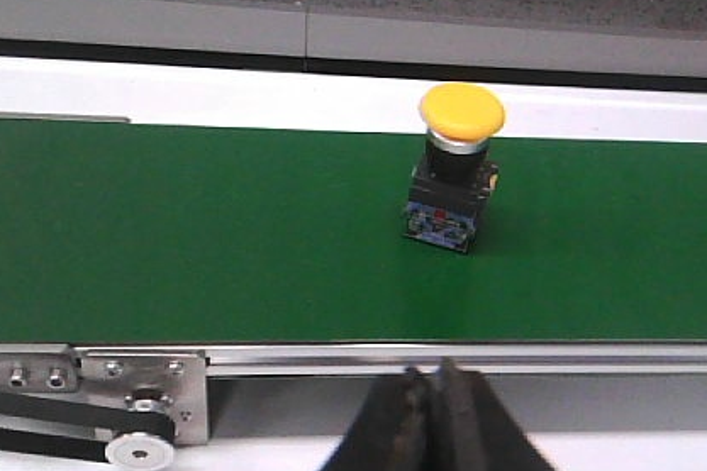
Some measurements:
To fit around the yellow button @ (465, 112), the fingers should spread 4cm.
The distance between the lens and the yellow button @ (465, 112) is 35cm.
